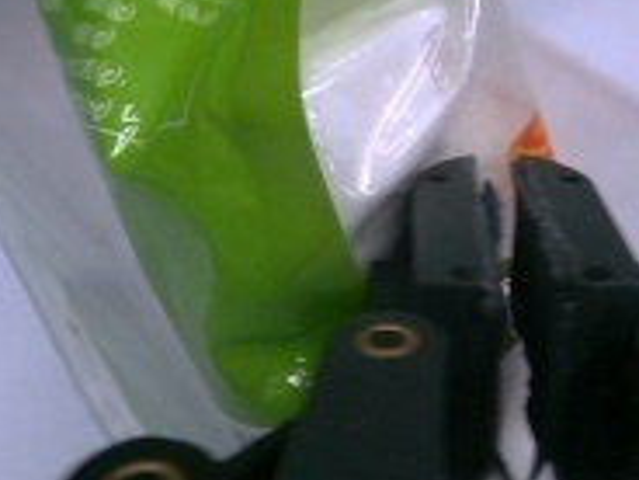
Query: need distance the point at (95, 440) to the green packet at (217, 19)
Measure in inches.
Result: 4.8
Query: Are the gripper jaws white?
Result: No, they're black.
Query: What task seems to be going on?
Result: Picking up or handling packaged items
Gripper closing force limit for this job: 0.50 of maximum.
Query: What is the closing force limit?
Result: The closing force limit is 0.50 of maximum.
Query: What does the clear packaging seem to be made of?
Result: Thin, shiny plastic
